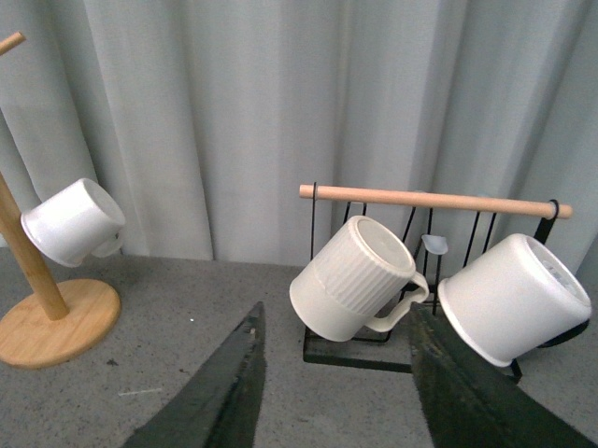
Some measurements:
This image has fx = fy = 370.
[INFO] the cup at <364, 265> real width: 112 millimetres
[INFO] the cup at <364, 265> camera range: 303 millimetres
